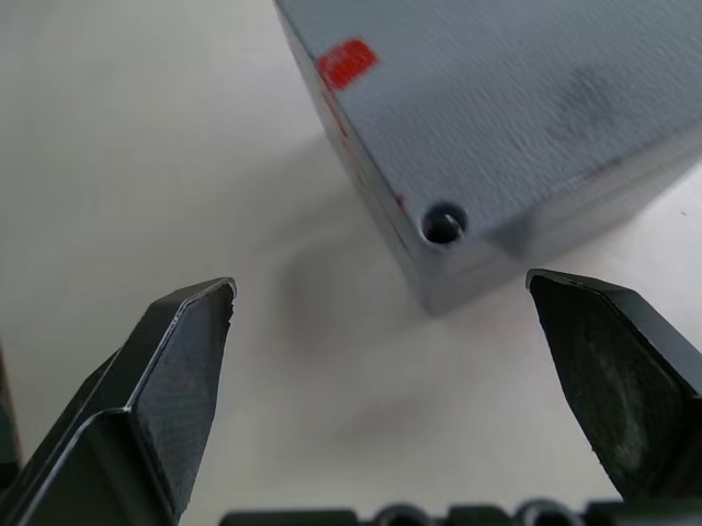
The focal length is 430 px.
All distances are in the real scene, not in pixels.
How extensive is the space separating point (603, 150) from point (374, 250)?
72 millimetres

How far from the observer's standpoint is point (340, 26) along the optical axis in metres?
0.081

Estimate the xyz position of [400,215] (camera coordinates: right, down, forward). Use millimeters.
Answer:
(8, -7, 69)

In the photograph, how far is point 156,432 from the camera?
0.206ft

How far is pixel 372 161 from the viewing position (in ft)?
0.234

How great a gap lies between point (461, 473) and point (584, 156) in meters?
0.075

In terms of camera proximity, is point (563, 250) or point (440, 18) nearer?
point (440, 18)

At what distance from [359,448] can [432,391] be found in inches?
0.91

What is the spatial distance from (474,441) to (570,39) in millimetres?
86

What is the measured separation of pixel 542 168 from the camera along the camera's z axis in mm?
65

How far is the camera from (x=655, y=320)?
0.223 ft

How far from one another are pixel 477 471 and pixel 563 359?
34mm

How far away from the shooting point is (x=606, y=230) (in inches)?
4.50

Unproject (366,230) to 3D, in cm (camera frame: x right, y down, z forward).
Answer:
(0.5, -0.9, 13.0)

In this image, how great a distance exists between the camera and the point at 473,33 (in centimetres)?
7.5

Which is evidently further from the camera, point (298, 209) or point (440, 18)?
point (298, 209)

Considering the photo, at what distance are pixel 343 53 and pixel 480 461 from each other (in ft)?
0.304

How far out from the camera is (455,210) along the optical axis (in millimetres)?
65

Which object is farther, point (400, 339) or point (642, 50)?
point (400, 339)

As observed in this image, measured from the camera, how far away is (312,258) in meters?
0.128

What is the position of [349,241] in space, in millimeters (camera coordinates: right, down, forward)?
(-1, -5, 128)
